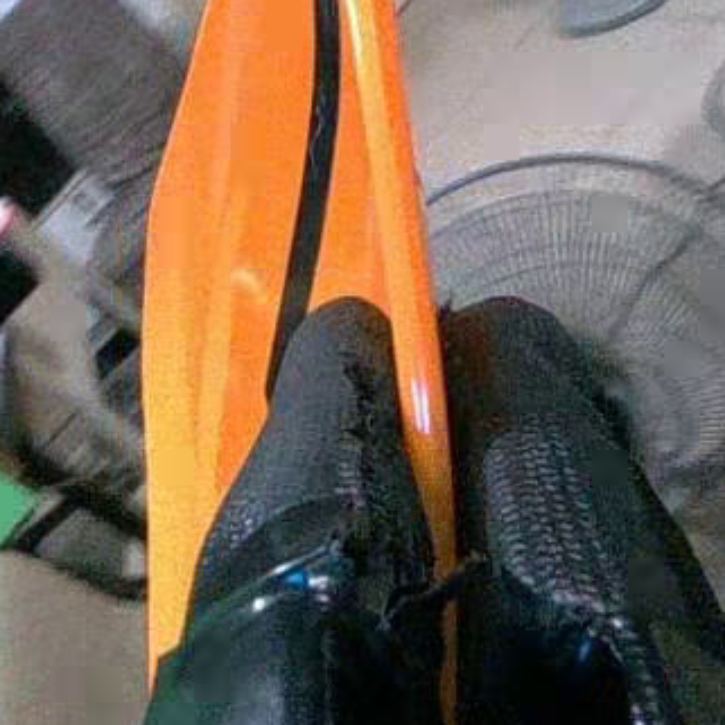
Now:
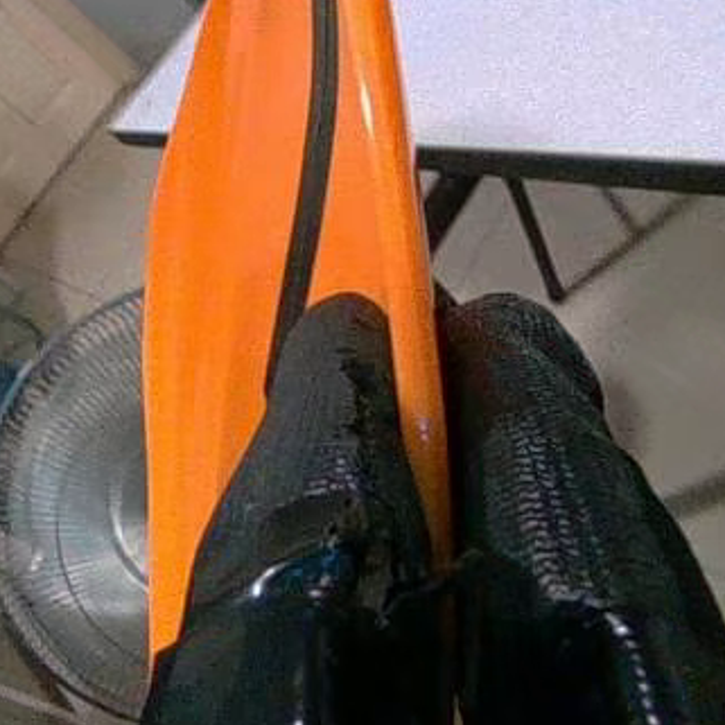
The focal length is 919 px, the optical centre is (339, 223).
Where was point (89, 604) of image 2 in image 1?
hidden
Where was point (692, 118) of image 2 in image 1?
out of view
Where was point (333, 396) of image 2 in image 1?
on the gripper
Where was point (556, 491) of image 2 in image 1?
on the gripper
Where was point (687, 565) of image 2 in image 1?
on the gripper
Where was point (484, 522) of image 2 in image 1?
on the gripper
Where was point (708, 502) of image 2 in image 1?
out of view
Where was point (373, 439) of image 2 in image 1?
on the gripper
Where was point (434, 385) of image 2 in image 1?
on the gripper
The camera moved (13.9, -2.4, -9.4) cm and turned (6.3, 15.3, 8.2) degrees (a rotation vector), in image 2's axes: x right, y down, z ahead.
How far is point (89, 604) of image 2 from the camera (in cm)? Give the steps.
In image 1: hidden, so can't triangulate
Depth ≈ 84.8 cm
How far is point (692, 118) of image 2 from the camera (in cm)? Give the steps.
In image 1: out of view, so can't triangulate
Depth ≈ 27.1 cm
